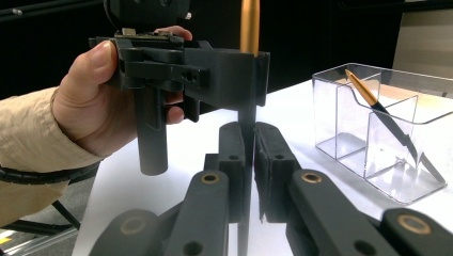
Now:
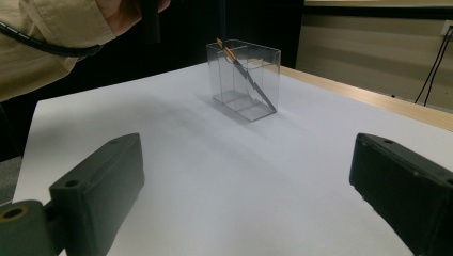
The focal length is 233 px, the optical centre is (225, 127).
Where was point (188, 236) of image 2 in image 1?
out of view
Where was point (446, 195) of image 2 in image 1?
on the gripper
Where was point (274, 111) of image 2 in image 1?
[442, 185]
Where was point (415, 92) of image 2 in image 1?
out of view
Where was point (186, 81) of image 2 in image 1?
[271, 116]
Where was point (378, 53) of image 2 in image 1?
out of view
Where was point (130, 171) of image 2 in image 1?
on the gripper
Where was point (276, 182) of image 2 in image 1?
out of view
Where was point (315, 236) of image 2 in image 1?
out of view
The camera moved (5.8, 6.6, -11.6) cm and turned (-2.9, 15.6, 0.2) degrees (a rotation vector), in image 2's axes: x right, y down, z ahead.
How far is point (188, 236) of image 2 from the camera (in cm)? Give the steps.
Match in image 1: out of view, so can't triangulate
Depth by eye ≈ 20.3 cm
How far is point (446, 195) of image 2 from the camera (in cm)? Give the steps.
Match in image 1: it moves with the camera, so can't triangulate
Depth by eye ≈ 5.4 cm
